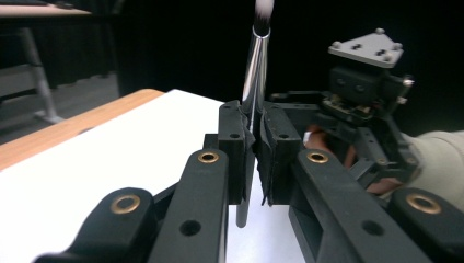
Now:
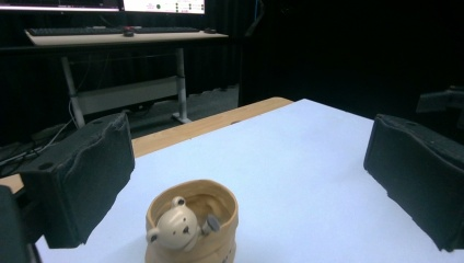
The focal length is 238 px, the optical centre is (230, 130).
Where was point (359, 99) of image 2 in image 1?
[237, 81]
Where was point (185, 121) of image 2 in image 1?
[55, 120]
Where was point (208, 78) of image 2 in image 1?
[81, 64]
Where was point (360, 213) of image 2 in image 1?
hidden
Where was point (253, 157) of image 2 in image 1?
[97, 180]
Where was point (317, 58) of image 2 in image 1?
[194, 40]
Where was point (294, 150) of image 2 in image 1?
[154, 159]
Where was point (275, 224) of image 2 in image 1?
out of view
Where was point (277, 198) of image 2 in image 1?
hidden
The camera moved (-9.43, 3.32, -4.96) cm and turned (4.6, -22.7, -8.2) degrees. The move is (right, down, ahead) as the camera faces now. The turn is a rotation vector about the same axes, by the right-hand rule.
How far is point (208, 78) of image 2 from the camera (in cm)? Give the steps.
Match in image 1: (81, 64)
Lens distortion: small
Without the rotation = (81, 64) rotated by (-4.6, 22.7, 8.2) degrees = (200, 80)
Disparity in x = 200 - 208 = -8 px, too small to triangulate
Depth by eye ≈ 261.7 cm
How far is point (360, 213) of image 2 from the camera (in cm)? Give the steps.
Match in image 1: hidden, so can't triangulate
Depth by eye ≈ 30.5 cm
